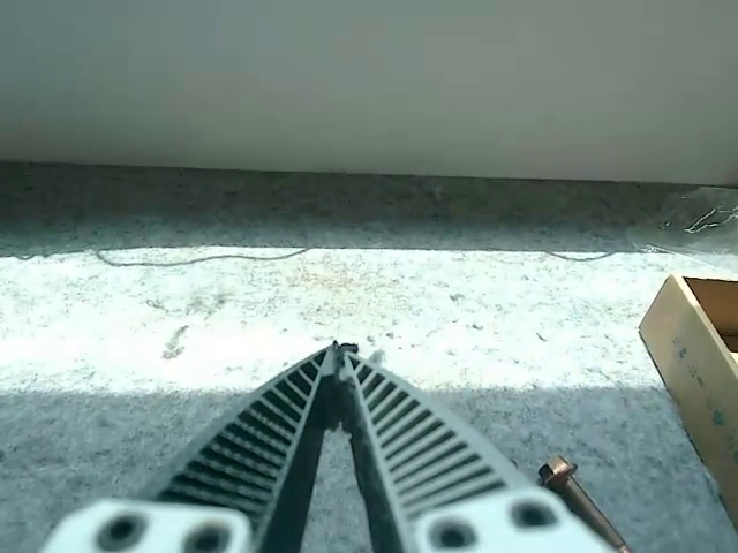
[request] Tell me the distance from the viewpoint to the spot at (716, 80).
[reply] About 18.4 in.
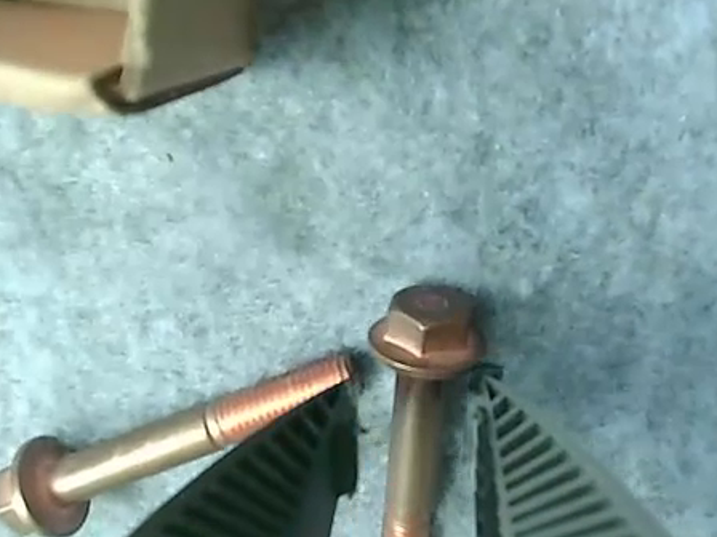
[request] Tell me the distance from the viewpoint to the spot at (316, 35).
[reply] About 4.6 in.
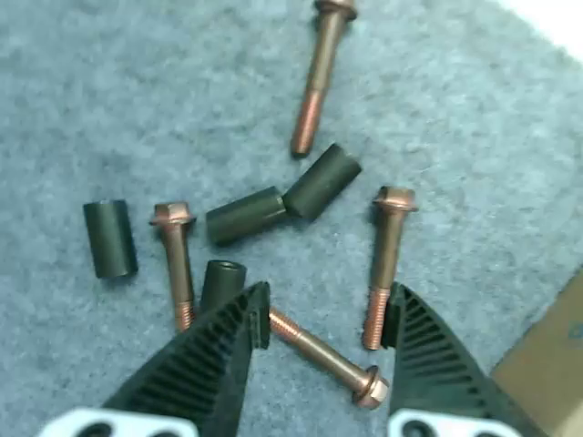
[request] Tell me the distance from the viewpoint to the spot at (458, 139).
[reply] About 7.4 in.
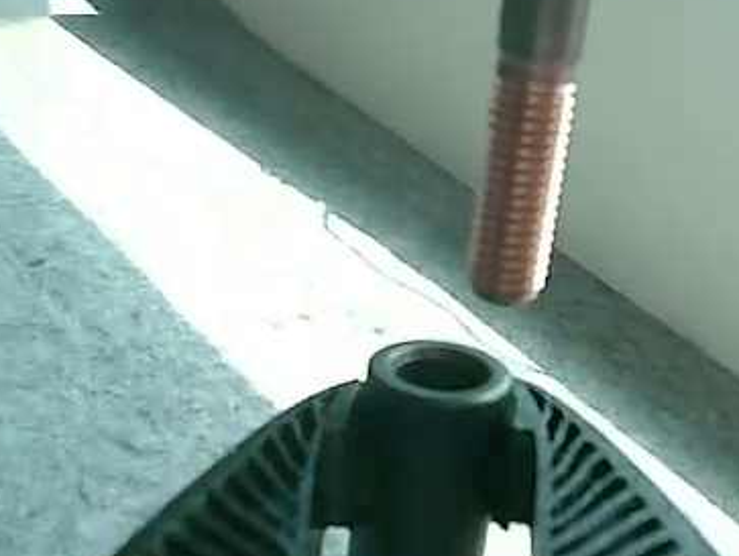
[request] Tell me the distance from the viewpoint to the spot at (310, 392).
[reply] About 14.3 in.
